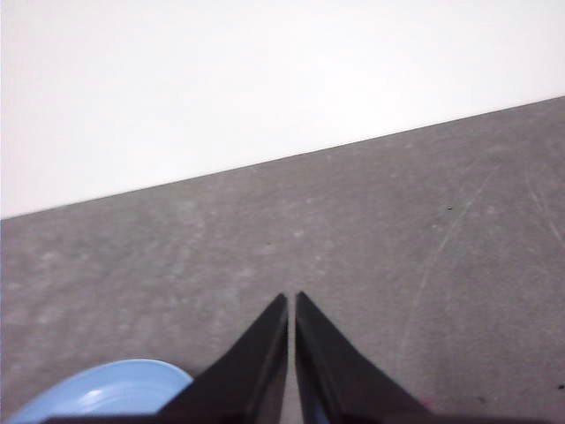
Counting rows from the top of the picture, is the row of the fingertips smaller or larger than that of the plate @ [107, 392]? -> The row number is smaller for the fingertips.
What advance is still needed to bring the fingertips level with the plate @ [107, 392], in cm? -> About 16.2 cm along the axis.
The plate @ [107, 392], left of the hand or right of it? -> Should be left.
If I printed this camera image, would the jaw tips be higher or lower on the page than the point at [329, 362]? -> In the camera image, the jaw tips appear higher than the point at [329, 362].
